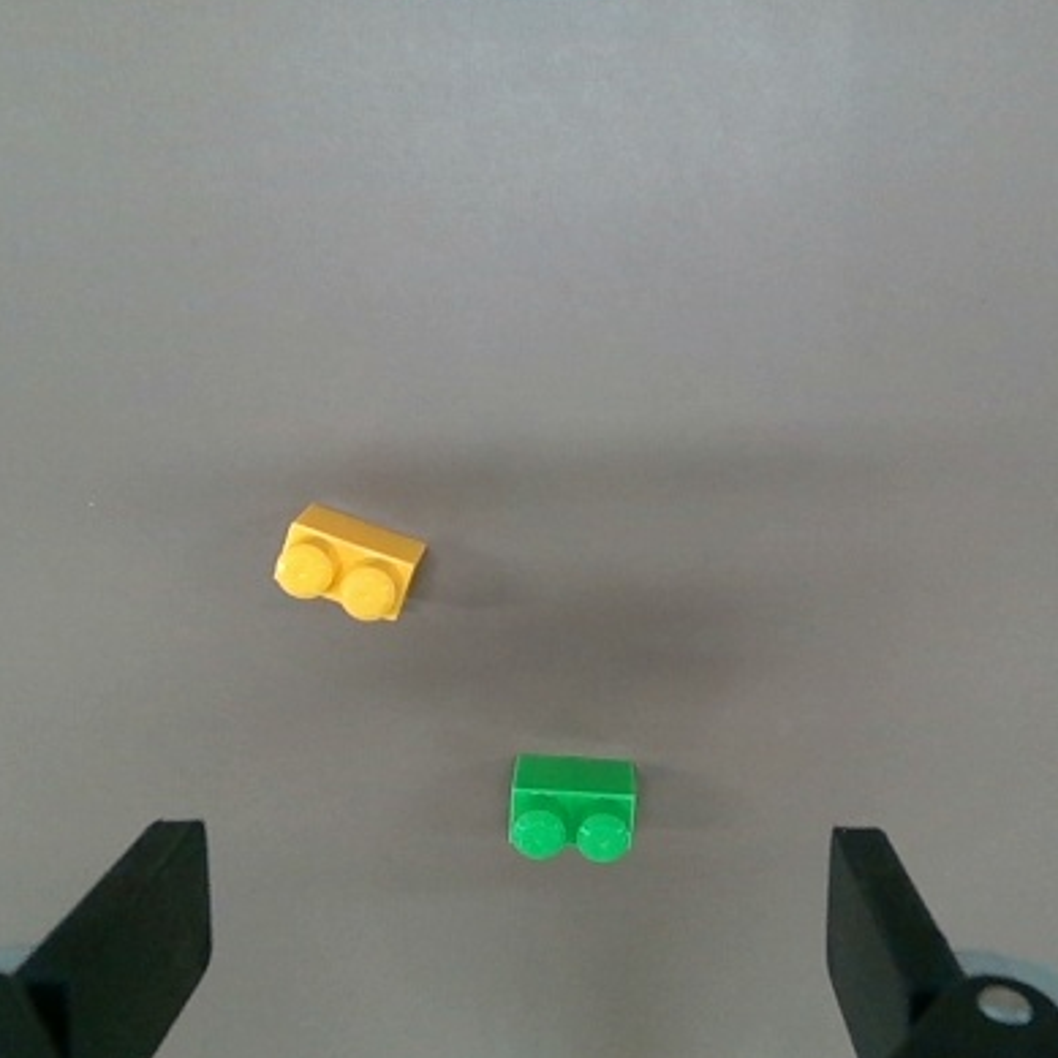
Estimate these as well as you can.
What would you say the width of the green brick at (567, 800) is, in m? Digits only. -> 0.061
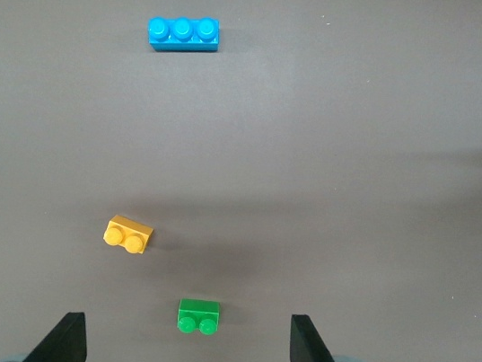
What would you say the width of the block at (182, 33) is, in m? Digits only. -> 0.045
